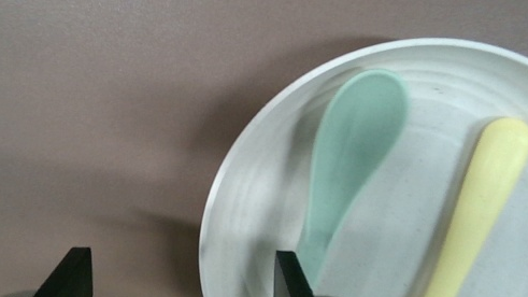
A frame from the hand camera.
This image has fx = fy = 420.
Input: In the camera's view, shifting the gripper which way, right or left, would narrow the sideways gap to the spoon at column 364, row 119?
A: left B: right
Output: B: right
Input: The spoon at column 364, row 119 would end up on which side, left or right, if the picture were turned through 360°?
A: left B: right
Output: B: right
